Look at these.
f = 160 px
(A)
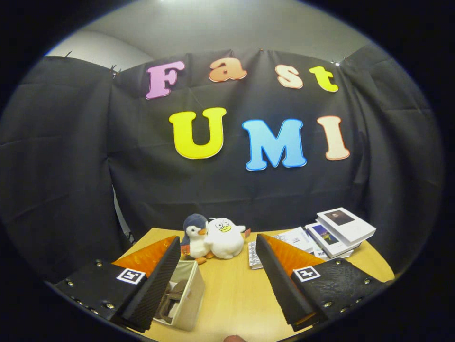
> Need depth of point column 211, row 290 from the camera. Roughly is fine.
37 centimeters
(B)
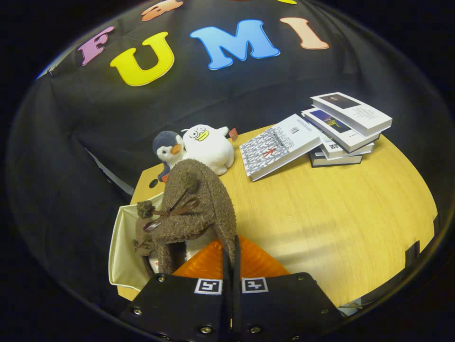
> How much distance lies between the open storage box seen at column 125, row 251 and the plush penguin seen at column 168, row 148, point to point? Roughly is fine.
36 centimeters
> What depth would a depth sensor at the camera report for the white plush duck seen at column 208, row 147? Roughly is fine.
47 centimeters
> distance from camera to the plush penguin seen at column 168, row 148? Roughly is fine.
44 centimeters
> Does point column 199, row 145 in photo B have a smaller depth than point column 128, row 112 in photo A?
Yes
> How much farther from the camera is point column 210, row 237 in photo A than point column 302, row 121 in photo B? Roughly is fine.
10 centimeters
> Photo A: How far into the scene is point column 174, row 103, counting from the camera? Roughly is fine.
80 centimeters
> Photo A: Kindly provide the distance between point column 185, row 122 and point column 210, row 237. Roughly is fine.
68 centimeters
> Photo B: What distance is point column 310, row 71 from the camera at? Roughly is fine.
52 centimeters
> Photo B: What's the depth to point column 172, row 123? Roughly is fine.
71 centimeters
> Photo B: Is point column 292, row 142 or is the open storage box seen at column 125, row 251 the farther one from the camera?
Point column 292, row 142
